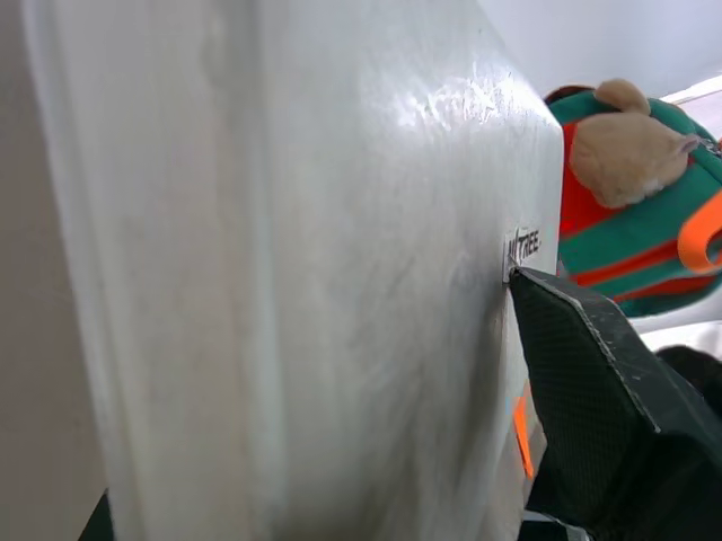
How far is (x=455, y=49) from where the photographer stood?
0.258ft

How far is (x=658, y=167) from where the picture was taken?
0.330 meters

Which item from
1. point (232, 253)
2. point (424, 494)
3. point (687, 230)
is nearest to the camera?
point (232, 253)

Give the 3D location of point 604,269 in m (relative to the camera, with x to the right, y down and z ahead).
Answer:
(0.207, -0.002, 0.378)

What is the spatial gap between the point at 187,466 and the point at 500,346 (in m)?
0.073

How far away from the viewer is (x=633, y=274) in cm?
36.9

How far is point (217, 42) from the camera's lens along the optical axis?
0.150 ft

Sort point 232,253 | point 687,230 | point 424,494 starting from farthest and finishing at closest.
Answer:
point 687,230 > point 424,494 > point 232,253

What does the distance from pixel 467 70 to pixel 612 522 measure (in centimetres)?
7.8

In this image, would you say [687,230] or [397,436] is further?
[687,230]

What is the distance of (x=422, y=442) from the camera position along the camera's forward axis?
0.069 metres

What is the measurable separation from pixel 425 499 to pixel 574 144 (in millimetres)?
353

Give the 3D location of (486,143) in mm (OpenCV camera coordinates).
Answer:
(26, -27, 92)

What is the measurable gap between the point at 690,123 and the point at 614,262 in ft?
0.399

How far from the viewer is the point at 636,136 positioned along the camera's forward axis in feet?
1.079

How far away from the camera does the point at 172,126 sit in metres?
0.048

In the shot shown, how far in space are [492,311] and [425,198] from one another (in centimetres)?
4.0

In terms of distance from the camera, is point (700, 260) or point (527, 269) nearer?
point (527, 269)

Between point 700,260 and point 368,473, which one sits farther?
point 700,260

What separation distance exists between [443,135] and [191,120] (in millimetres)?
43

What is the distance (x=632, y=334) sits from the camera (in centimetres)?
6.7

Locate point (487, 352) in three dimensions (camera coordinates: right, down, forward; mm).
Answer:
(27, 17, 95)

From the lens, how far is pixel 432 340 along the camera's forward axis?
7.1 cm
